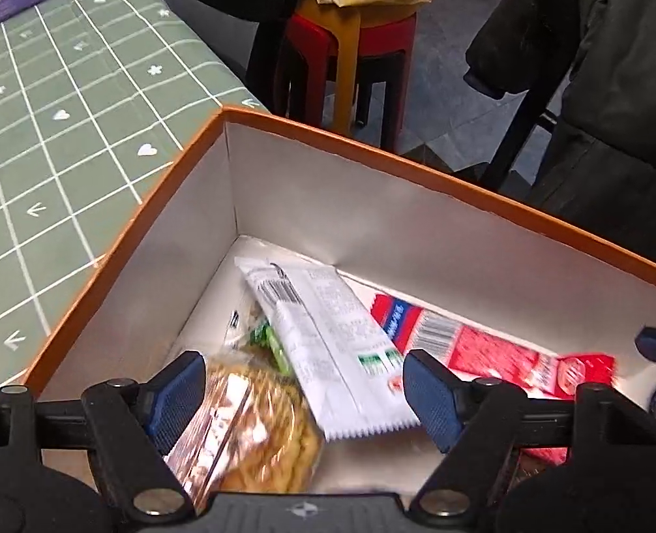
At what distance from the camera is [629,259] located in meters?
0.201

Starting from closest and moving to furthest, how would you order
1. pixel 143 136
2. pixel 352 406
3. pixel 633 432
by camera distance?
pixel 633 432, pixel 352 406, pixel 143 136

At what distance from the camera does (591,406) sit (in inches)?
3.36

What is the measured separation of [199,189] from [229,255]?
0.081m

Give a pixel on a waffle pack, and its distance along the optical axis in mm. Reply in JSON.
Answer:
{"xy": [250, 427], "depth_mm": 198}

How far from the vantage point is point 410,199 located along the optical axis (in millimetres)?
231

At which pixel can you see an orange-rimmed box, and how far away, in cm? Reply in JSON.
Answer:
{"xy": [463, 188], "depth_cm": 21.1}

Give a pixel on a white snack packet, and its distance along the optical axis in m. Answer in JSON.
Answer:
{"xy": [327, 345], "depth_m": 0.228}

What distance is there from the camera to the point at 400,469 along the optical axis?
0.255 meters

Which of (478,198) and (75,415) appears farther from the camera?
(478,198)

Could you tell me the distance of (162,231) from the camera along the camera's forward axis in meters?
0.215

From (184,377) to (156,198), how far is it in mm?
103

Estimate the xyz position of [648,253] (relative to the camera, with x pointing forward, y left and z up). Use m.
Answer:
(0.494, -0.385, 0.011)

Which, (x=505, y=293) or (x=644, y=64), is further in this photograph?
(x=644, y=64)

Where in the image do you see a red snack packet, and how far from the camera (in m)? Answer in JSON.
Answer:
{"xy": [483, 350], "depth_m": 0.233}

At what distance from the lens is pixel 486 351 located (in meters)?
0.232

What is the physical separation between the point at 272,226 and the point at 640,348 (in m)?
0.217

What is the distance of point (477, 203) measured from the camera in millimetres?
215

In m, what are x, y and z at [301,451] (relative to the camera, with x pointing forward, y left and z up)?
(0.202, 0.011, -0.081)

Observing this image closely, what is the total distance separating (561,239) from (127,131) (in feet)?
1.077

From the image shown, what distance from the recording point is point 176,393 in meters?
0.117

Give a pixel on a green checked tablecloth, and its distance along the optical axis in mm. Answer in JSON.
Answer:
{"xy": [53, 122], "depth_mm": 365}
